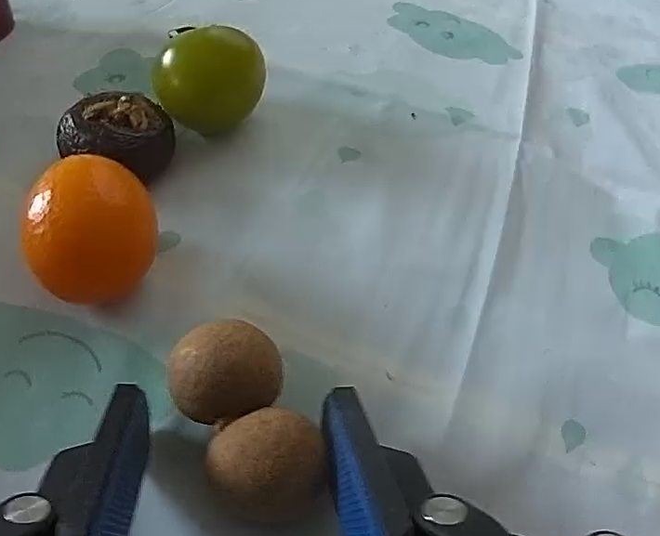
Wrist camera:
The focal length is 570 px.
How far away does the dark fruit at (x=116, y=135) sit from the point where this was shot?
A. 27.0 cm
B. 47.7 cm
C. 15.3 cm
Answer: C.
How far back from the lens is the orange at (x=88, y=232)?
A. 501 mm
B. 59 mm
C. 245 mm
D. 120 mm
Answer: D.
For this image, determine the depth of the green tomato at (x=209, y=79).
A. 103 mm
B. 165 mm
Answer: B.
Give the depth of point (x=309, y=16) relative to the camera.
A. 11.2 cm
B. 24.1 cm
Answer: B.
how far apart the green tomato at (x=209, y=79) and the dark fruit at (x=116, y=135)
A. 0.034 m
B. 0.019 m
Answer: A.
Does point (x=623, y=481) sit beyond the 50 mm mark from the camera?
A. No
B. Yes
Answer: B.
